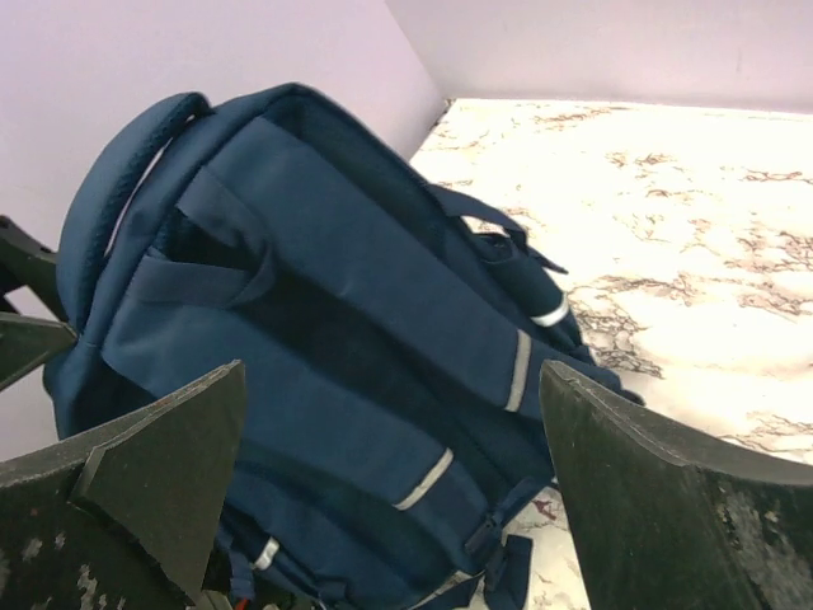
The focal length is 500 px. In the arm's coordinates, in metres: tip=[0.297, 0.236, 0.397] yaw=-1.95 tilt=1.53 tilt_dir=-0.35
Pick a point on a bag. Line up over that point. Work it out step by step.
Bag: at (281, 244)
Going straight down, the gripper lands at: (638, 571)
Gap right in the image ≈ -0.085 m
Gap up in the image ≈ 0.114 m
Image right, in the arm's axes = (cos(yaw), sin(yaw)) = (cos(-1.95), sin(-1.95)) = (-0.370, -0.929)
Image up, in the arm's axes = (-sin(yaw), cos(yaw)) = (0.929, -0.370)
Move = gap right × image right + gap up × image up = -0.085 × (-0.370, -0.929) + 0.114 × (0.929, -0.370) = (0.137, 0.037) m
Target = tip + move = (0.297, 0.236) + (0.137, 0.037) = (0.434, 0.273) m
Length of the move = √(0.137² + 0.037²) = 0.142 m
Lined up before the move (within 0.02 m)? 0.142 ≥ 0.02, so no
